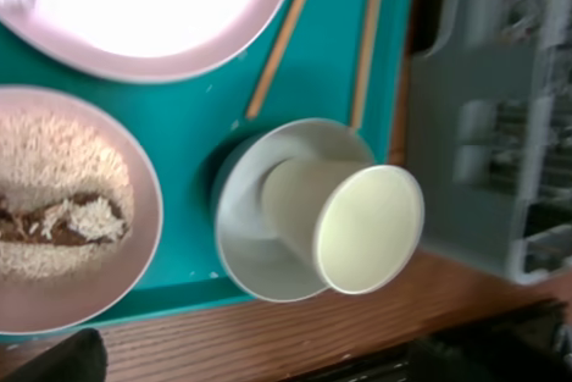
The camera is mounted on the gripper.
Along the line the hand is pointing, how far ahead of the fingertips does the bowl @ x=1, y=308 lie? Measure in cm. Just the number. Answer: 8.6
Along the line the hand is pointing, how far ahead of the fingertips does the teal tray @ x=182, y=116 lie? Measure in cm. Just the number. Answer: 17.3
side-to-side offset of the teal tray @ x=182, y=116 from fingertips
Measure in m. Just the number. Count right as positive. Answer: -0.047
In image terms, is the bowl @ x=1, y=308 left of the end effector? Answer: yes
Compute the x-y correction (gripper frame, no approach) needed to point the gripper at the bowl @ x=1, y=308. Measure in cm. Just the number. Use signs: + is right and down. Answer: [-13.0, 6.0]
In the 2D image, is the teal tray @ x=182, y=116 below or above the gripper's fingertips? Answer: above
